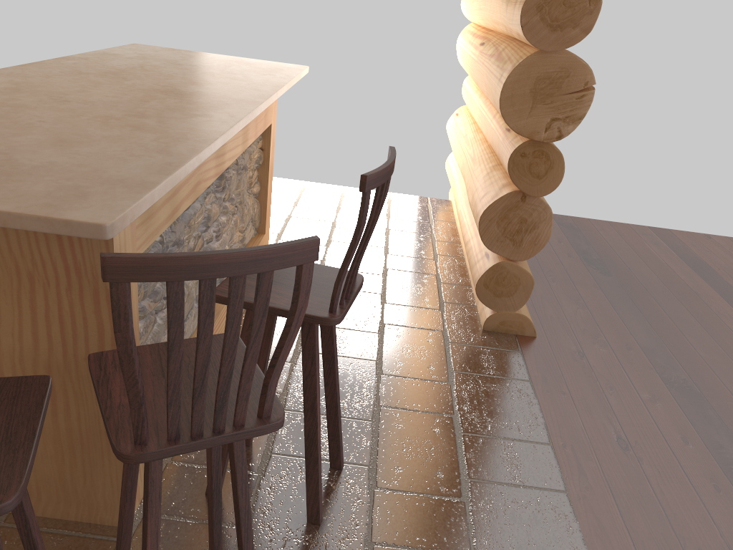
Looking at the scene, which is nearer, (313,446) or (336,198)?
(313,446)

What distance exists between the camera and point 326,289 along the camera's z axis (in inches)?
83.3

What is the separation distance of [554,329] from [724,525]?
1.57m

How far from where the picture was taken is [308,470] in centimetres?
223

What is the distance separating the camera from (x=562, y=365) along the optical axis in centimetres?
355

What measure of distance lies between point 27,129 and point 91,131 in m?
0.18

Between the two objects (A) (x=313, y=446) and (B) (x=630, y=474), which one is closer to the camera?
(A) (x=313, y=446)

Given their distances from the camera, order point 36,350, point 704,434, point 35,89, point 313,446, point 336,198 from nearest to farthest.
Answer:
point 36,350 → point 313,446 → point 35,89 → point 704,434 → point 336,198

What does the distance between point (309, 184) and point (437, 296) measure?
242 centimetres

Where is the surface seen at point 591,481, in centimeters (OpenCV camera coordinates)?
(95, 88, 269)

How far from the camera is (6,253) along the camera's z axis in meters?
1.78

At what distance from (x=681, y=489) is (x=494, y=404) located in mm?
870

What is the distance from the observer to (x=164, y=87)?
9.55 feet

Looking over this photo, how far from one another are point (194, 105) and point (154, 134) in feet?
1.87

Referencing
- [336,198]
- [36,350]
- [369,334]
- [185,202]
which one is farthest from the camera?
[336,198]

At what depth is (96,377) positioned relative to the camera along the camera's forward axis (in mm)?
1530

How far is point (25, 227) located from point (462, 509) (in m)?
1.85

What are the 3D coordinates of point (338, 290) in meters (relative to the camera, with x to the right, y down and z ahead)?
(-0.08, 0.05, 1.94)

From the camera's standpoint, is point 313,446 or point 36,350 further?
point 313,446

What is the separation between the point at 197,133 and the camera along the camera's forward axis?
219cm

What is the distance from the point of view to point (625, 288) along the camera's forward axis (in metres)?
4.70

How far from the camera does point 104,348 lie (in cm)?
189

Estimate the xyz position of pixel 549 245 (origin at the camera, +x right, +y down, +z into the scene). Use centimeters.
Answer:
(154, -25, 536)
